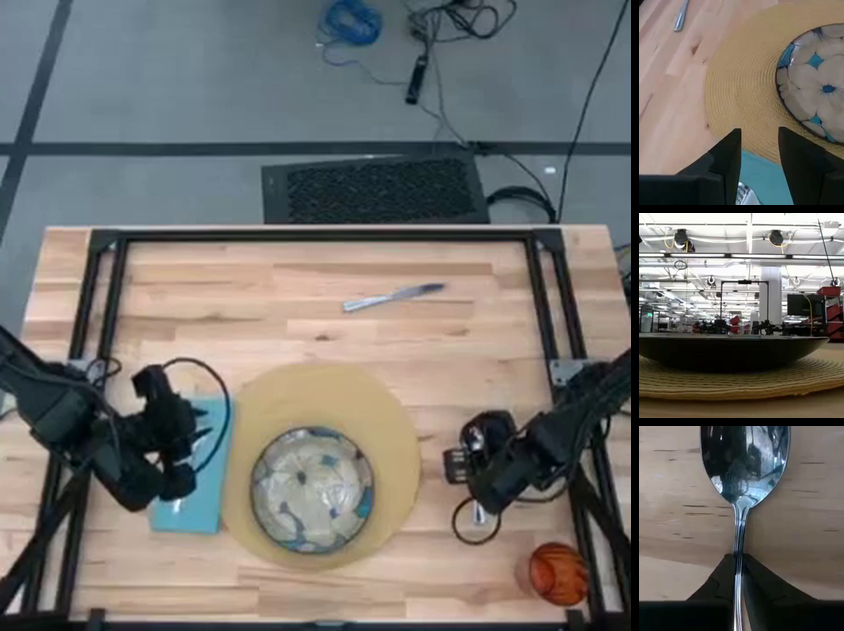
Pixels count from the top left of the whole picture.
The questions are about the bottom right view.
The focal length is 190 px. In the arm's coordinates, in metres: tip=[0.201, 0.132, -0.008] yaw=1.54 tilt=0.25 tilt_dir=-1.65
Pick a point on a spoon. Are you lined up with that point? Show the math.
Spoon: at (743, 460)
Spot straight below the gripper: (738, 557)
Offset right in the picture ≈ 0.002 m
Offset up in the picture ≈ 0.055 m
Picture right, in the arm's axes = (cos(yaw), sin(yaw)) = (cos(1.54), sin(1.54)) = (0.031, 1.000)
Picture up, in the arm's axes = (-sin(yaw), cos(yaw)) = (-1.000, 0.031)
Move = offset right × picture right + offset up × picture up = 0.002 × (0.031, 1.000) + 0.055 × (-1.000, 0.031) = (-0.055, 0.004) m
New position = tip + move = (0.201, 0.132) + (-0.055, 0.004) = (0.146, 0.136) m
Distance to move = √((-0.055)² + 0.004²) = 0.055 m
Lined up (within 0.02 m)? 0.055 ≥ 0.02, so no
